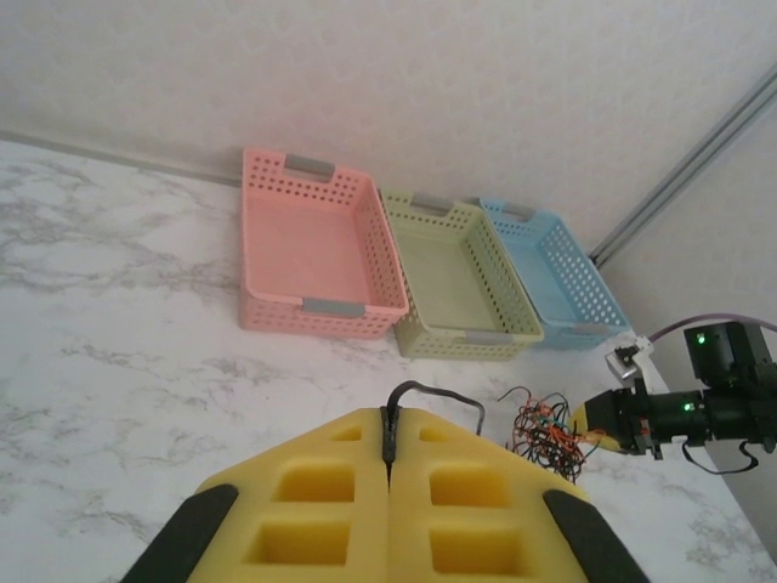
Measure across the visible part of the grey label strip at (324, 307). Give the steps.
Actual size ≈ 7.7 cm
Edges: (303, 305), (365, 311)
Size in the image = √((365 - 303)² + (311 - 305)²) = 62 px
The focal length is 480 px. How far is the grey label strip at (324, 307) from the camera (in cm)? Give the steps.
Depth = focal length · actual size / size in the image = 480 · 7.7 / 62 = 59.6 cm
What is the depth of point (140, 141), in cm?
71.0
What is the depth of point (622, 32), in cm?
70.4
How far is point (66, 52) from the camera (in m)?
0.60
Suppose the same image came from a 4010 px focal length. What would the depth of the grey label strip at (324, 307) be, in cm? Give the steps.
Depth = focal length · actual size / size in the image = 4010 · 7.7 / 62 = 498.0 cm
